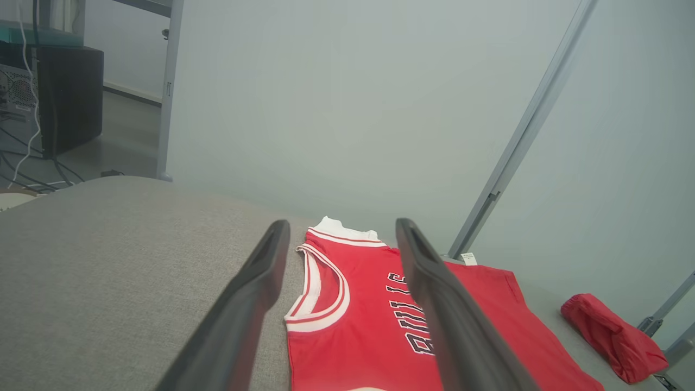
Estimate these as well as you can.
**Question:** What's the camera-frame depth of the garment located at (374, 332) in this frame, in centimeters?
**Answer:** 30.5 centimetres.

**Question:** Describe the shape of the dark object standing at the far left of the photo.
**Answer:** Boxy and rectangular

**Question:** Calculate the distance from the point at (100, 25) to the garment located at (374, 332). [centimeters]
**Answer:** 345.1 centimetres.

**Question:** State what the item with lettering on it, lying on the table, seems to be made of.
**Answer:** It seems to be made of fabric.

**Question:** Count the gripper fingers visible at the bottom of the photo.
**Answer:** There are two gripper fingers visible.

